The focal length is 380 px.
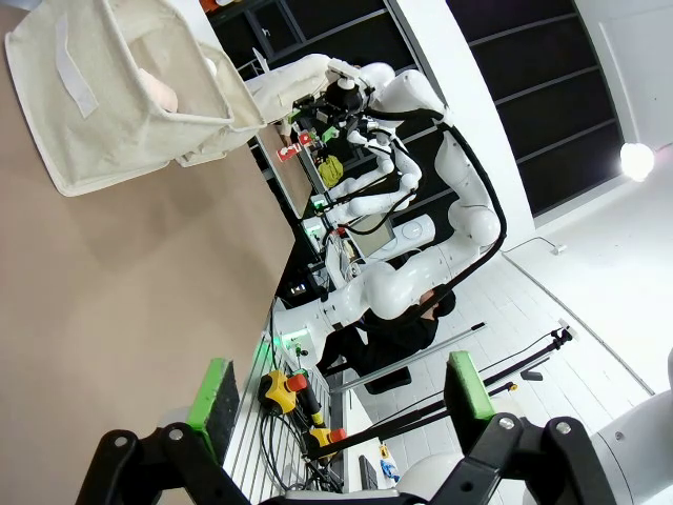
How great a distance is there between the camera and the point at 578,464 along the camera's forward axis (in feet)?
0.257

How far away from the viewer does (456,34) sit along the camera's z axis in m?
3.770

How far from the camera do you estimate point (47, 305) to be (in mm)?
243

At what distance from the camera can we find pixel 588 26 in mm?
3539

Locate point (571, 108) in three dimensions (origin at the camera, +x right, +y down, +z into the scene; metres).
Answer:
(3.068, -1.936, 4.009)

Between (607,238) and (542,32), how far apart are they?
2673 millimetres

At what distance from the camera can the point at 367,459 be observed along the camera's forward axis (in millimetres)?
1173

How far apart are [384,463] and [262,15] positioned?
4771 mm

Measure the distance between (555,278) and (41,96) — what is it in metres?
4.220

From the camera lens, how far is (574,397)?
7.521ft

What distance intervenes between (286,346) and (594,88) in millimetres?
5227

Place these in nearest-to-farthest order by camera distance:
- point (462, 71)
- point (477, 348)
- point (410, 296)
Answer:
point (410, 296) → point (477, 348) → point (462, 71)

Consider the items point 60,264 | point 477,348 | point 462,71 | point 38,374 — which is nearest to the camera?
point 38,374

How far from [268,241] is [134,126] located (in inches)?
24.12

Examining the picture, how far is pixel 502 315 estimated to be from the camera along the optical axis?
3.549 metres

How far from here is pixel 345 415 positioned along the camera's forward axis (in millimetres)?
1175

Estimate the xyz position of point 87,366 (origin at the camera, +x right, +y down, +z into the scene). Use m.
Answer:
(-0.204, 0.089, 0.260)

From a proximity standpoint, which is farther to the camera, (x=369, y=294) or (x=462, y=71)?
(x=462, y=71)

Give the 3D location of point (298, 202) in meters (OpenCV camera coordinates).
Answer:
(-0.219, -0.333, 2.253)

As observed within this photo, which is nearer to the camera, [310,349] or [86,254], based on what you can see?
[86,254]

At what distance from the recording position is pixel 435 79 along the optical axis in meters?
3.960

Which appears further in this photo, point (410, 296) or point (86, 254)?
point (410, 296)

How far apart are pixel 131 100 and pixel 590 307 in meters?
3.700
